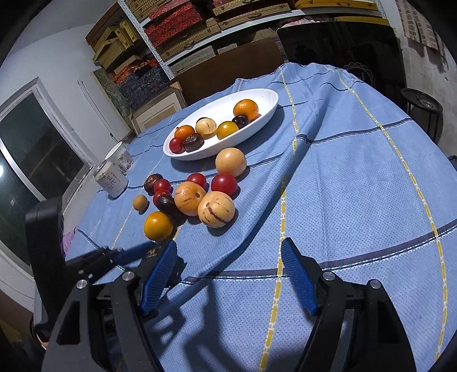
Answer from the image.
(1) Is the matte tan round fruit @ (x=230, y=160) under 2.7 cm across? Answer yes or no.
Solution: No.
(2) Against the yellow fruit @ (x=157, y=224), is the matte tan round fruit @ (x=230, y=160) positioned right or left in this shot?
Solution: Right.
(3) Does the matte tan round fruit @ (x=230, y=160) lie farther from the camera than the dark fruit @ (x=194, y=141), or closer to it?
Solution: Closer.
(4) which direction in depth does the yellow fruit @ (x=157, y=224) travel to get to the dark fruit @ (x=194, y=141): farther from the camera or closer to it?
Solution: Farther.
